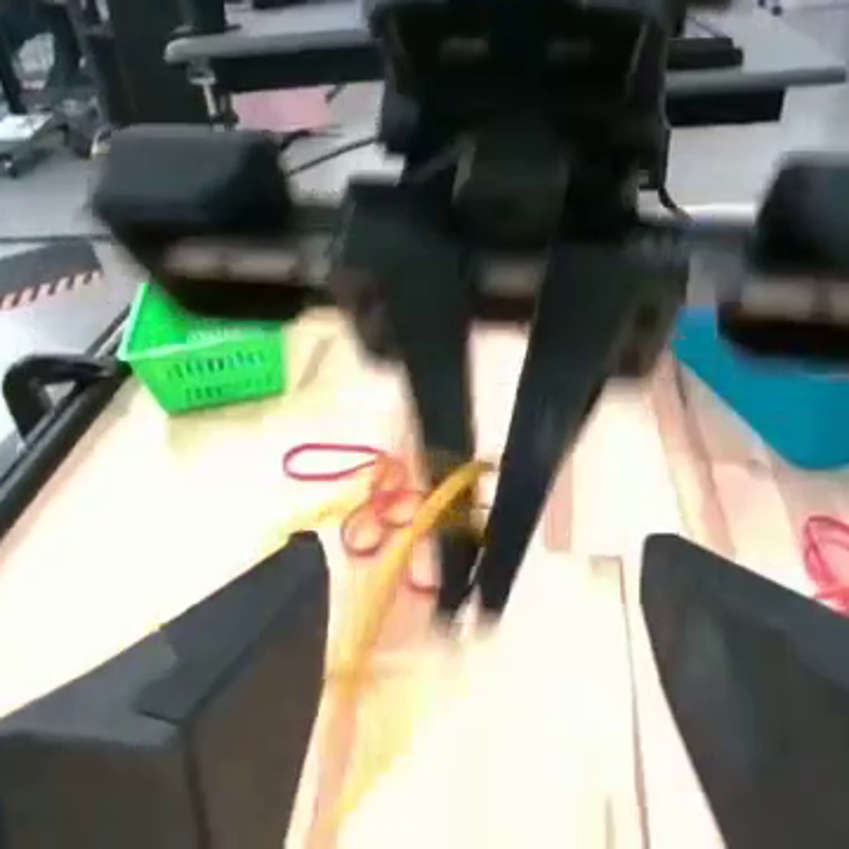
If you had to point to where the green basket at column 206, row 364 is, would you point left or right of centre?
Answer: left
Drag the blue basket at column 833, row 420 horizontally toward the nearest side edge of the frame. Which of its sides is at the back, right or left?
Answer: left
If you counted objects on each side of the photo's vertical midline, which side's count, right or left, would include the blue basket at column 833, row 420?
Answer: right
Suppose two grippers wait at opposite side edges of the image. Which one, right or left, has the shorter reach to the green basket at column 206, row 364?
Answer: left
